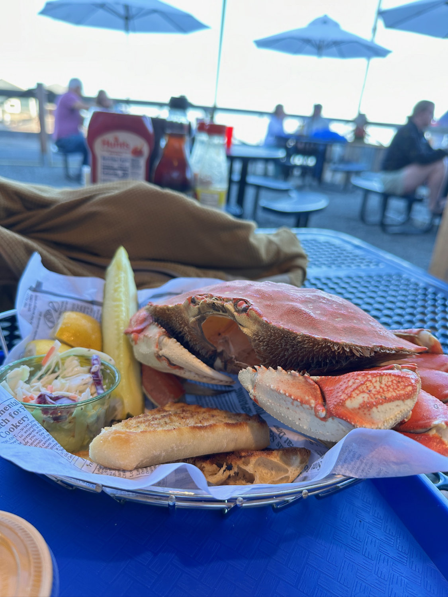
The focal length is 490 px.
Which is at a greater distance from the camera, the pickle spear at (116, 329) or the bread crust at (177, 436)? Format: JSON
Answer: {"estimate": "pickle spear"}
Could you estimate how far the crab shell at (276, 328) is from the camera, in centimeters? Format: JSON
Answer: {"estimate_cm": 26.2}
